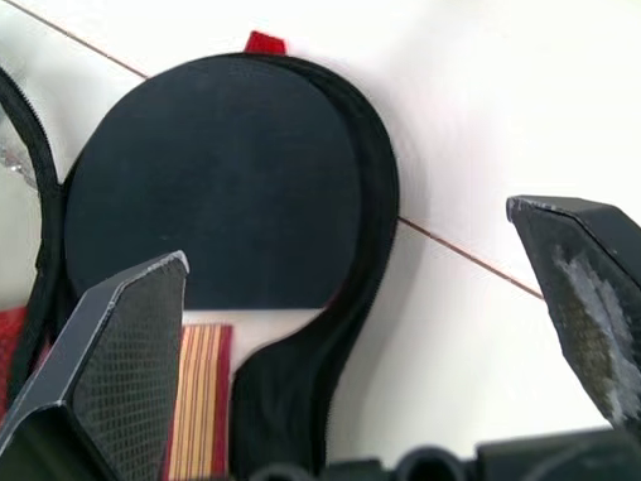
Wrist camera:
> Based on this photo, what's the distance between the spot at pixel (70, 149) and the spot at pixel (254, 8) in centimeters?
14.1 cm
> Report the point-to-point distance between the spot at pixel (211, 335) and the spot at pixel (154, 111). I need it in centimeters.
12.8 cm
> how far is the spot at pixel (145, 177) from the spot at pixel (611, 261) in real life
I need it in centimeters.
23.0 cm
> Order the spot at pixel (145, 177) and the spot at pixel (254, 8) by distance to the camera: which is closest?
the spot at pixel (145, 177)
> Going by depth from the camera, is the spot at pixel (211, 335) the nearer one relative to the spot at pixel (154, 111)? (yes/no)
yes
